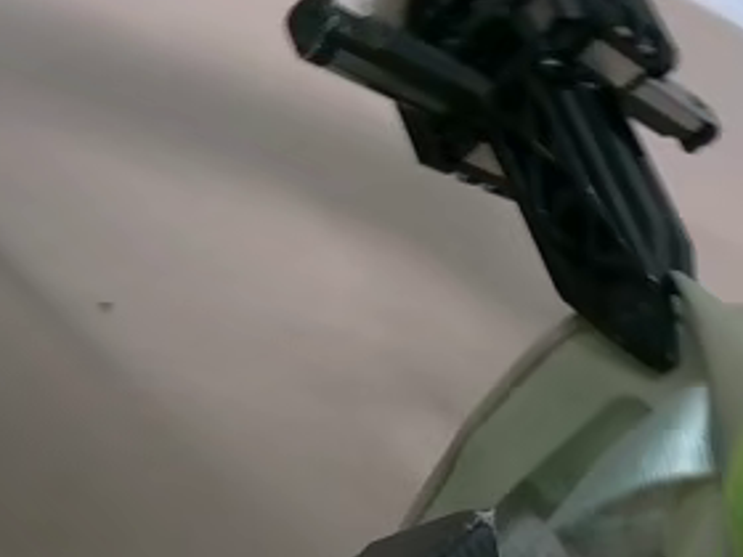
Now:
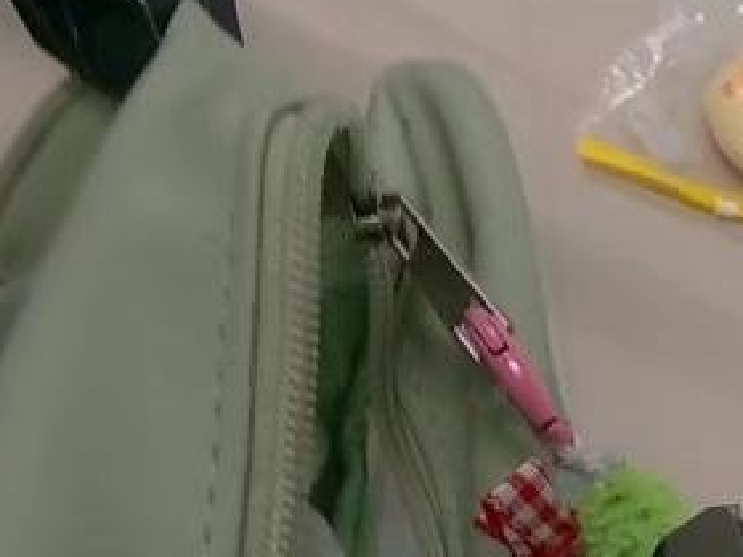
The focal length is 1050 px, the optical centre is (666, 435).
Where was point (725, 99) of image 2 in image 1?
out of view
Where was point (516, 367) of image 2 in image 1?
moved
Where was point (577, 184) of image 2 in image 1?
out of view
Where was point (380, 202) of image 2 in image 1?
out of view
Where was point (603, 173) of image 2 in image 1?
out of view
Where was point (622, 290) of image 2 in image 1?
out of view
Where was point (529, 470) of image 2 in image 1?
moved
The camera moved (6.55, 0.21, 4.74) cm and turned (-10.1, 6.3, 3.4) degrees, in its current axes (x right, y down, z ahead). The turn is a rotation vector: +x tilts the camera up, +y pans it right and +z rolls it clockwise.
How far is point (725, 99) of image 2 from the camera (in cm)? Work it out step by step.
Match in image 1: out of view, so can't triangulate
Depth by eye ≈ 48.3 cm
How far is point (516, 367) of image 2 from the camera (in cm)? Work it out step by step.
Match in image 1: it moved, so can't triangulate
Depth by eye ≈ 12.5 cm
